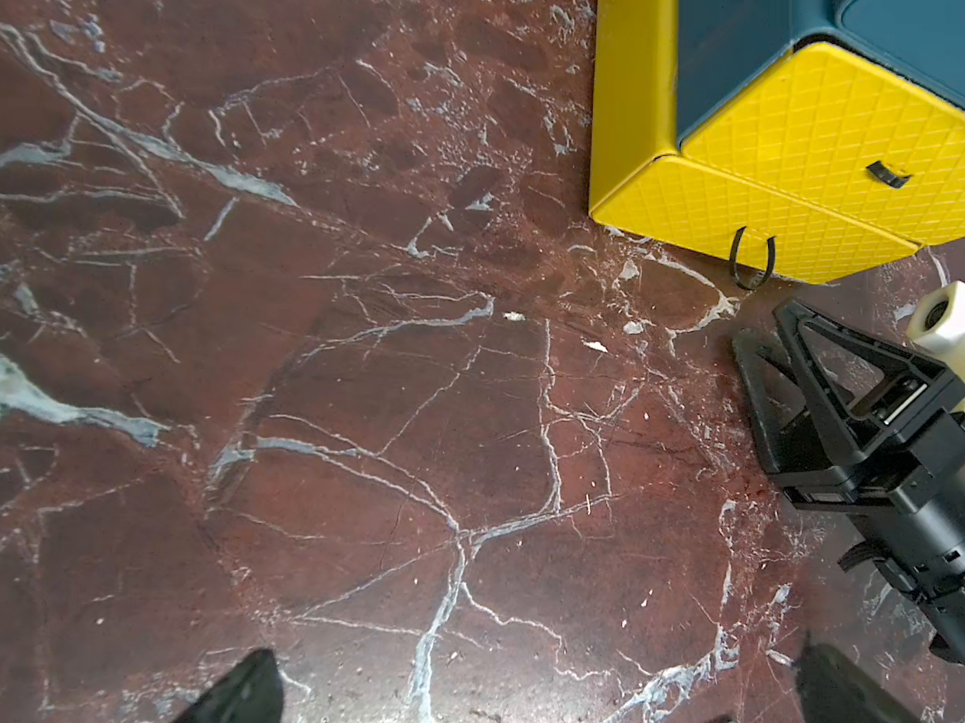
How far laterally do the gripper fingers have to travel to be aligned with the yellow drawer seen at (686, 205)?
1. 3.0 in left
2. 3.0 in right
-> 2
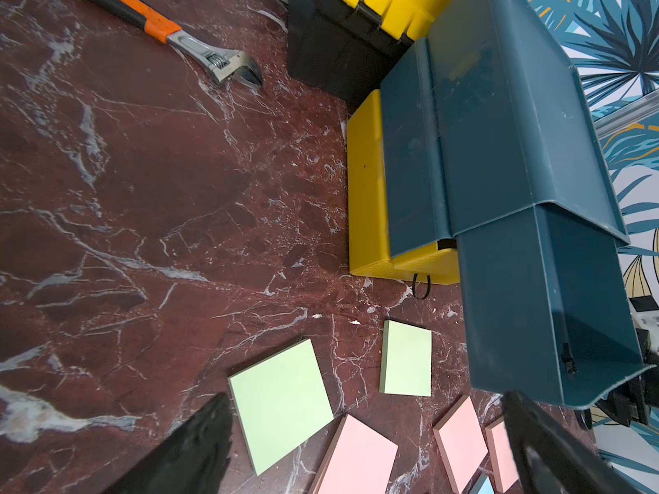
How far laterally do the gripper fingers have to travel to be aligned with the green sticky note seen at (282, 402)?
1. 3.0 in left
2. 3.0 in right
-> 1
